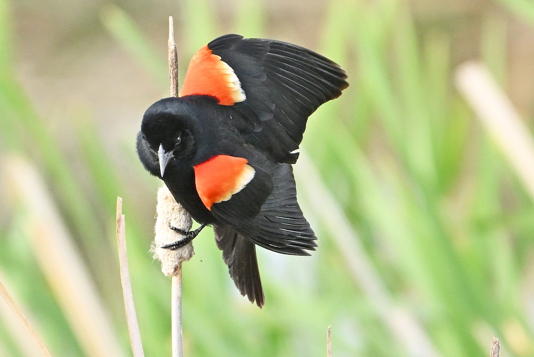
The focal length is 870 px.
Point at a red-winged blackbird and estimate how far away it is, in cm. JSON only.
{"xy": [241, 146], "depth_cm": 52.8}
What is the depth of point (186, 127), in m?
0.521
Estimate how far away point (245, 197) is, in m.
0.518
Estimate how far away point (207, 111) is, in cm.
53.8
